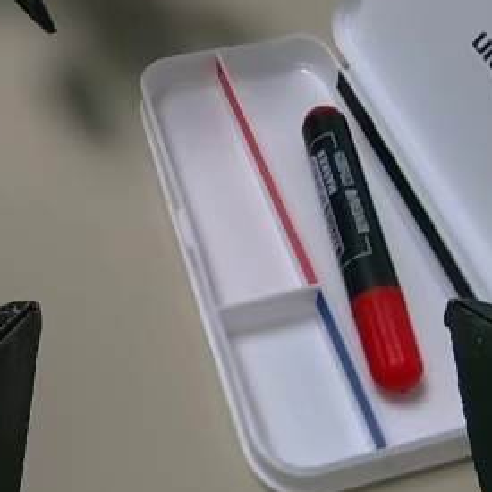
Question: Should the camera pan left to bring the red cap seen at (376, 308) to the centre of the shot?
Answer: no

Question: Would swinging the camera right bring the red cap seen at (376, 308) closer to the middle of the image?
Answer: yes

